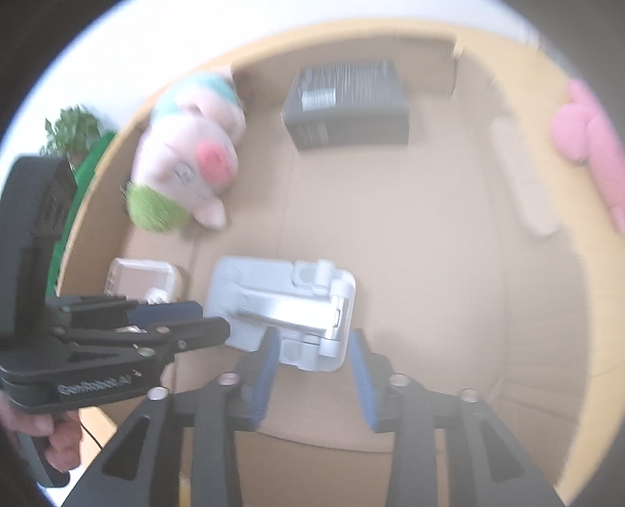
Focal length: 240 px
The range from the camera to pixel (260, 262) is 0.152 m.
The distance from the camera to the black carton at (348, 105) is 0.142 m.
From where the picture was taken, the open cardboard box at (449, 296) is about 0.128 m away.
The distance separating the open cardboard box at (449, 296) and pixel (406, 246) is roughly 0.042 m.
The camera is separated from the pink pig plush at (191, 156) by 0.145 m.
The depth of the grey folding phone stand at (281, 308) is 0.134 m.
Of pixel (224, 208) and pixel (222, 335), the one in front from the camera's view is pixel (222, 335).
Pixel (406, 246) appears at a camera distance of 0.144 m.
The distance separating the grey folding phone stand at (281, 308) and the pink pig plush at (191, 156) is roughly 0.126 m.
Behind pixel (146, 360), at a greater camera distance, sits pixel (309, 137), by 0.098 m.
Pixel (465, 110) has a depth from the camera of 0.150 m.
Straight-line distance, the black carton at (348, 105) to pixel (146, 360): 0.192 m.
